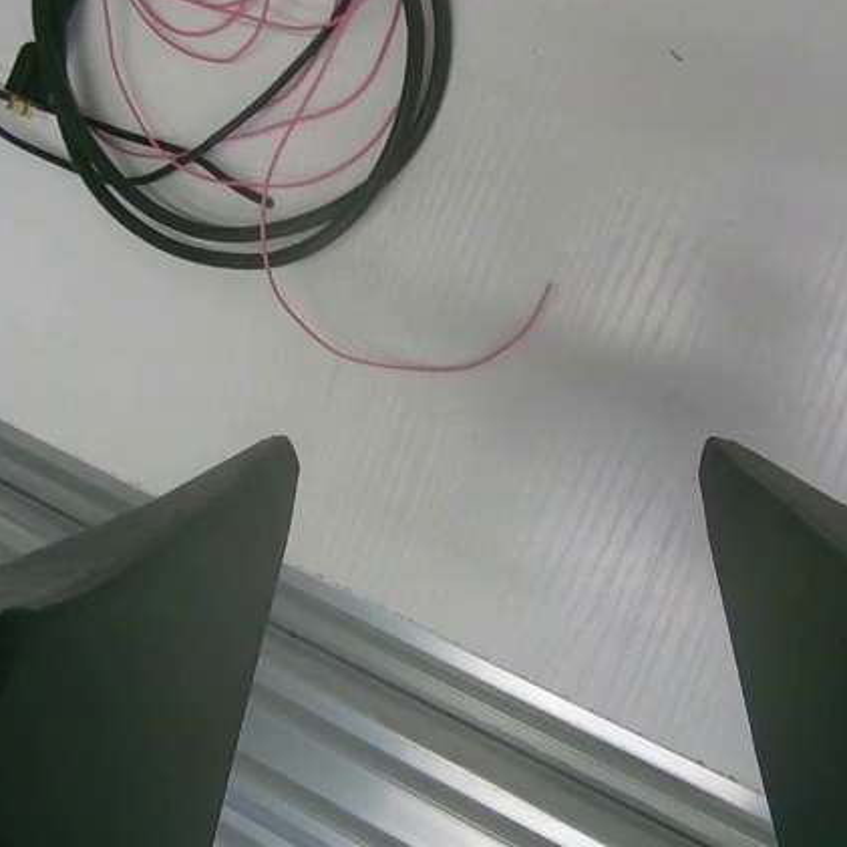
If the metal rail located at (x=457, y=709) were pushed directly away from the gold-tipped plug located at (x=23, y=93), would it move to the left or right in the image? right
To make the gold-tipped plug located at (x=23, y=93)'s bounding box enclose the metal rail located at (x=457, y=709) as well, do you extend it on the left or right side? right
